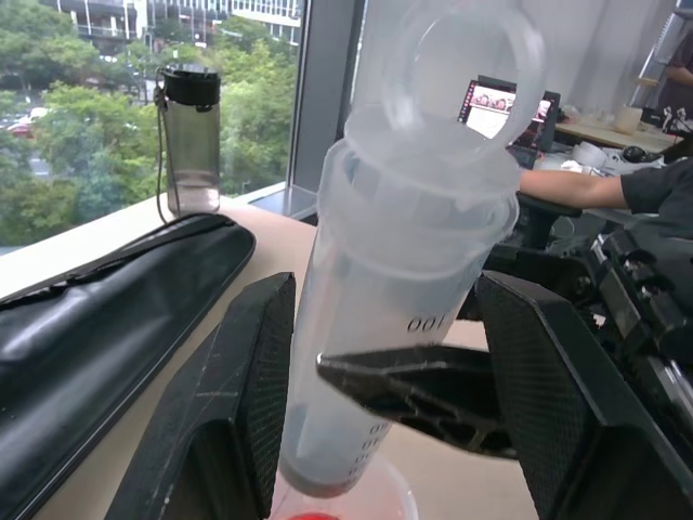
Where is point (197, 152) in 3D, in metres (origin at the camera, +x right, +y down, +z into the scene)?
(-0.173, -0.128, 0.500)

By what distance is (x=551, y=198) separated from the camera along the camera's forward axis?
0.94m

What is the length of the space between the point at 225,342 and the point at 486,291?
5.9 centimetres

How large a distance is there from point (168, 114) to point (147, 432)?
0.47 metres

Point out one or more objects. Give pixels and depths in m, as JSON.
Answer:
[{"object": "syringe barrel", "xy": [379, 326], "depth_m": 0.107}]

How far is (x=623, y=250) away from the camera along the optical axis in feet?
0.41

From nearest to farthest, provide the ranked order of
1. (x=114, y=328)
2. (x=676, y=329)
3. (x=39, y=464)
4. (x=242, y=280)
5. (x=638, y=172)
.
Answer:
1. (x=676, y=329)
2. (x=39, y=464)
3. (x=114, y=328)
4. (x=242, y=280)
5. (x=638, y=172)

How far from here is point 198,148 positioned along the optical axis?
19.56 inches

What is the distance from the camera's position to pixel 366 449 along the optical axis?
0.462 ft

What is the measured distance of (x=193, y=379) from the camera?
0.06 m

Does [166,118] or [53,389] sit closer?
[53,389]

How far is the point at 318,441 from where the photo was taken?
0.446 feet

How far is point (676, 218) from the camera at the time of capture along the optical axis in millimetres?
849

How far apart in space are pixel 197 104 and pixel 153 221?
0.18 meters

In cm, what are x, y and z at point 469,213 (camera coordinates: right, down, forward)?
(2.6, -1.0, 9.2)

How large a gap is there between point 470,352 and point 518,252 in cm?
6.6

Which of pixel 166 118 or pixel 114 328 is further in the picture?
pixel 166 118

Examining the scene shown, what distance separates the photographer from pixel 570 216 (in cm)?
93.7
